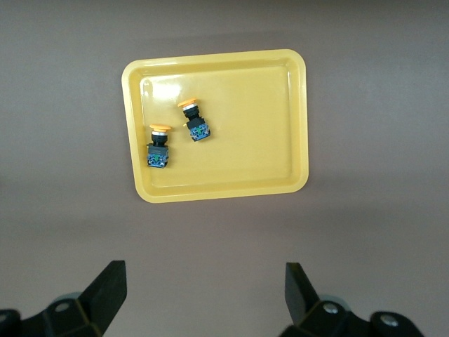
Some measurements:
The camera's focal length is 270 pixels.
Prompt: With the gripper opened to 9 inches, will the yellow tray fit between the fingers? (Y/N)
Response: N

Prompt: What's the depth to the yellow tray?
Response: 20.6 inches

